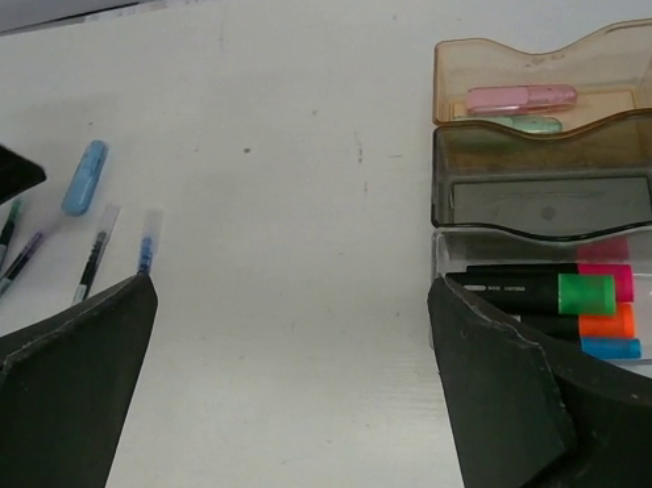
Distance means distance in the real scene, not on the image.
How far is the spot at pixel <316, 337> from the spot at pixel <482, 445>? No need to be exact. Approximately 30 centimeters.
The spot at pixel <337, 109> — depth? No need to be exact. I'd say 48 centimeters.
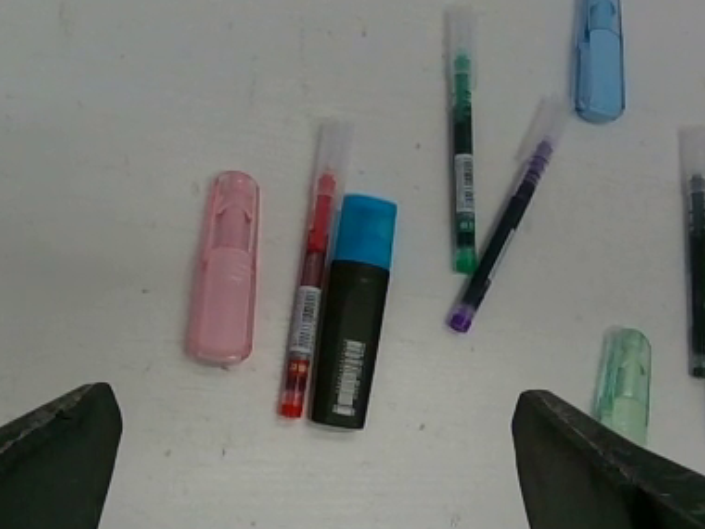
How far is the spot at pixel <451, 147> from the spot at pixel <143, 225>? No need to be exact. Approximately 16 centimeters.
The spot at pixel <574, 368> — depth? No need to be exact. I'd say 36 centimeters.
